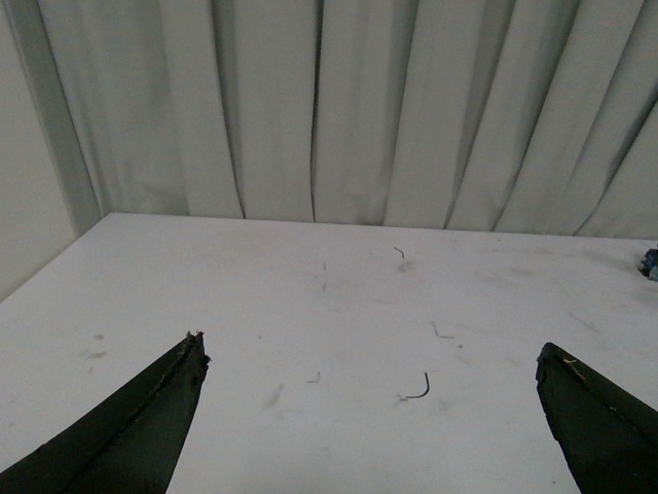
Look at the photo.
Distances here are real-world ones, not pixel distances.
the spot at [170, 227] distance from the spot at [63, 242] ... 0.155 metres
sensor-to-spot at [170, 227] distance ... 0.685 metres
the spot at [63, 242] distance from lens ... 0.615 metres
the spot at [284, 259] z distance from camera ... 0.614 metres
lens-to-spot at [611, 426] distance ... 0.077 metres
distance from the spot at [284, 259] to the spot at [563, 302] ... 0.395 metres
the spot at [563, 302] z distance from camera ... 0.553 metres
